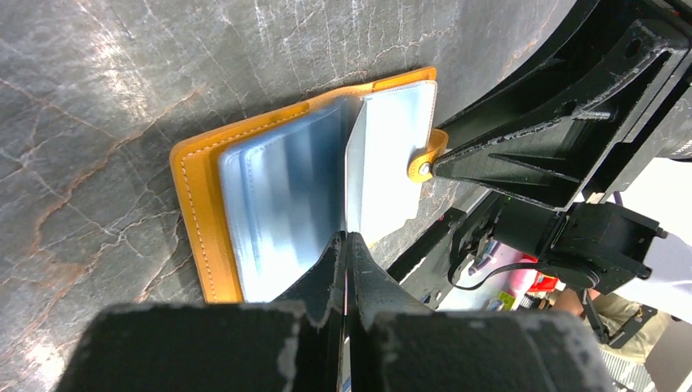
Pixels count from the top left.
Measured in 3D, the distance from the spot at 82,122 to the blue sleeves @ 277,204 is 7 centimeters.
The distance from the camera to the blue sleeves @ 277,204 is 14 centimeters.
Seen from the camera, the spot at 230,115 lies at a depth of 12 centimeters.
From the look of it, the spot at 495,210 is 40 centimeters from the camera.
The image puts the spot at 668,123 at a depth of 16 centimeters.
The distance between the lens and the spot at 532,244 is 39 centimeters.
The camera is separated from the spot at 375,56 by 17 centimeters.
